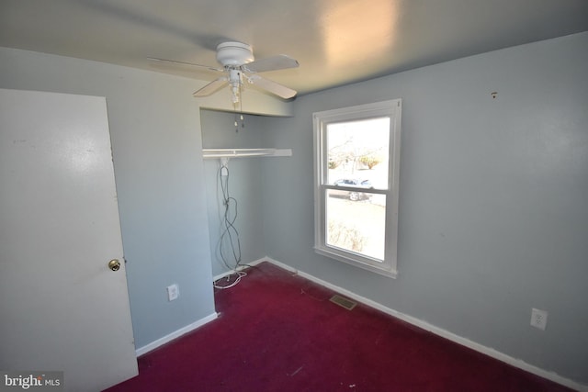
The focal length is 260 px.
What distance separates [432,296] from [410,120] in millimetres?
1516

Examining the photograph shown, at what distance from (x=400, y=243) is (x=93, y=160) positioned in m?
2.44

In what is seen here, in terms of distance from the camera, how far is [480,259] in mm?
1958

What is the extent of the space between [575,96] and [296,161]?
91.1 inches

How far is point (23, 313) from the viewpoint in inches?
58.0

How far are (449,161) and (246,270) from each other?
2734 mm

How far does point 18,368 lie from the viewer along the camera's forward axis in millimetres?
1493

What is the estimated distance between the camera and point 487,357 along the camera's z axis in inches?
77.0

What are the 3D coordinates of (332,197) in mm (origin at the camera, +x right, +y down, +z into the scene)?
(428, 21, 2900)

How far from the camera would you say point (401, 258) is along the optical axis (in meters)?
2.38

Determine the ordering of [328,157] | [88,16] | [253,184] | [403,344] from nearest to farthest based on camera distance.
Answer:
[88,16]
[403,344]
[328,157]
[253,184]

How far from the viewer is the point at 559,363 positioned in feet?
5.68

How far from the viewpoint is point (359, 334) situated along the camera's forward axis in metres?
2.26

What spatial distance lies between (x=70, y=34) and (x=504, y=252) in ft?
9.87

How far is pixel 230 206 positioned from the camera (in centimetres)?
340

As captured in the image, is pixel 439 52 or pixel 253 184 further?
pixel 253 184

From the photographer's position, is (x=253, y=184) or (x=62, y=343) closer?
(x=62, y=343)

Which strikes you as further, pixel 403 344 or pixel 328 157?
pixel 328 157

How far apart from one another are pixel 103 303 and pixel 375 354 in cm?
200

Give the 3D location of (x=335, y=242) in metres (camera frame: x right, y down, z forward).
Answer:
(0.47, 0.53, 2.94)

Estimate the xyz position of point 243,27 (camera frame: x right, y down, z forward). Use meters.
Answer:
(-0.26, -0.86, 1.32)

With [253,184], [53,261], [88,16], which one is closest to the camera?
[88,16]

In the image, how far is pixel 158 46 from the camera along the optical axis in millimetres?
1545
